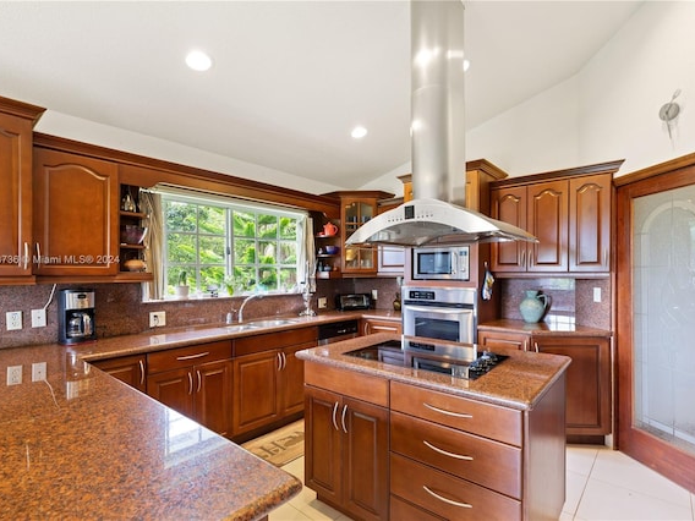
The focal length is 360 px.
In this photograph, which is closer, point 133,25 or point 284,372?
point 133,25

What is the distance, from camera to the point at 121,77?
237 centimetres

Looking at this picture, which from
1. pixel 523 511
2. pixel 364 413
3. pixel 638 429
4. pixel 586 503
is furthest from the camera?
pixel 638 429

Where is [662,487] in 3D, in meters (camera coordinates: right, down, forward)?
(2.06, 1.49, 2.32)

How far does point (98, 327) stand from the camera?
270 centimetres

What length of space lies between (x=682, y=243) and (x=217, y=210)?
12.4 feet

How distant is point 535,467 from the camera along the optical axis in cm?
144

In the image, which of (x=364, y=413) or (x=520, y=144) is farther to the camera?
(x=520, y=144)

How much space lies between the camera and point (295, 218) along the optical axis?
429 centimetres

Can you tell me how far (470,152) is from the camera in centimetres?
416

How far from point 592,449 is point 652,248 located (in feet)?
5.40

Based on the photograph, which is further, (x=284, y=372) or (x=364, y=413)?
(x=284, y=372)

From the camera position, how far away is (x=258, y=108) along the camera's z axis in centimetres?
296

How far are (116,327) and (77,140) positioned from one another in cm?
140

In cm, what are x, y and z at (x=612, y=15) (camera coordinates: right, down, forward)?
(206, -190, 276)

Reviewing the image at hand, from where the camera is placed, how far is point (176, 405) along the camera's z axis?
2567 mm

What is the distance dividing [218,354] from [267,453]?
2.80ft

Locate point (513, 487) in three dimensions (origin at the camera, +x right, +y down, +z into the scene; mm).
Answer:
(636, 870, 1370)

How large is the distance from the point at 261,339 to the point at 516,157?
10.5 ft

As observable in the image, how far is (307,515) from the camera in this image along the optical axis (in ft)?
6.78

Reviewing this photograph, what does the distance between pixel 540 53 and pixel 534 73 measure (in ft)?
0.96

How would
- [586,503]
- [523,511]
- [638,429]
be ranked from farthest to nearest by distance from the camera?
[638,429] > [586,503] > [523,511]

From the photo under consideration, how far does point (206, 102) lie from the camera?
276 centimetres
